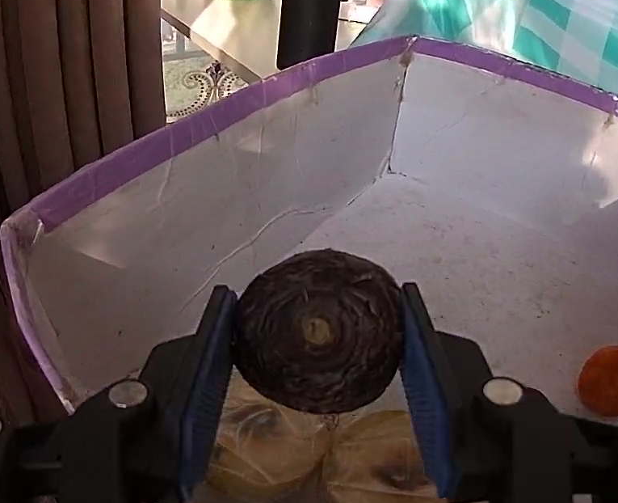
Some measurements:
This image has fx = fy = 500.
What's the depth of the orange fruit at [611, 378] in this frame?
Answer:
21.5 cm
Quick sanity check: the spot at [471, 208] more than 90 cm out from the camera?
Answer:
no
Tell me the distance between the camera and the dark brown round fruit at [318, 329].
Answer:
11.1 cm
